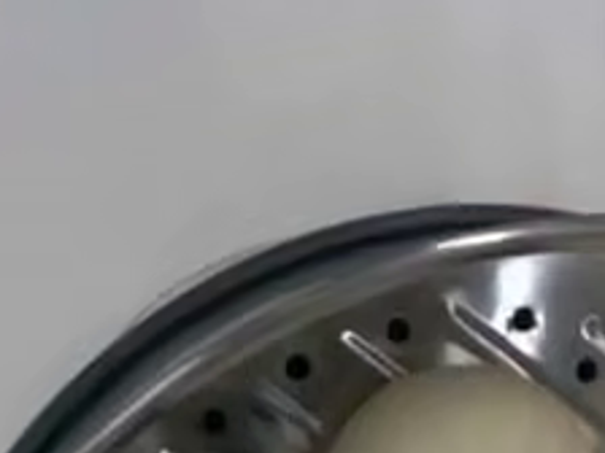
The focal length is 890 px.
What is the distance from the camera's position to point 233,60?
0.372m

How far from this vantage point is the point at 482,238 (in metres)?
0.171

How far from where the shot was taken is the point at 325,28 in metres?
0.378

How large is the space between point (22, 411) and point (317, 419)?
0.172 meters

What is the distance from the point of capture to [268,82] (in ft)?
1.227

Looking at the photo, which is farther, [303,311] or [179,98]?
[179,98]

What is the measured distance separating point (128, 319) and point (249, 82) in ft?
0.350

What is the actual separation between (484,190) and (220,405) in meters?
0.202

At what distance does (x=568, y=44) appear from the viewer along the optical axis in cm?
39.4

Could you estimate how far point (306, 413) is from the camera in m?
0.230

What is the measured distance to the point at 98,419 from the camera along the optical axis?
18.4cm

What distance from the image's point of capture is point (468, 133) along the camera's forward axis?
0.387 m

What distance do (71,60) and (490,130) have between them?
172 millimetres

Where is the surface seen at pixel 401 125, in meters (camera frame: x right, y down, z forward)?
(0.043, -0.042, 0.382)

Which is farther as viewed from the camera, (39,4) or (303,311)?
(39,4)

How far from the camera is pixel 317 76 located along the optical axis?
1.237 ft

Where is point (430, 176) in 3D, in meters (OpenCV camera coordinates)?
(0.056, -0.021, 0.384)

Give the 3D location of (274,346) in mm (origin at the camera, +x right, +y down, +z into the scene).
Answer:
(-7, 30, 225)

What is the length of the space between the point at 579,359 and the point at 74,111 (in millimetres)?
219

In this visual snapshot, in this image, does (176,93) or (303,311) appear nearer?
(303,311)

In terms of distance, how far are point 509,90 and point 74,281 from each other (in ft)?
0.651
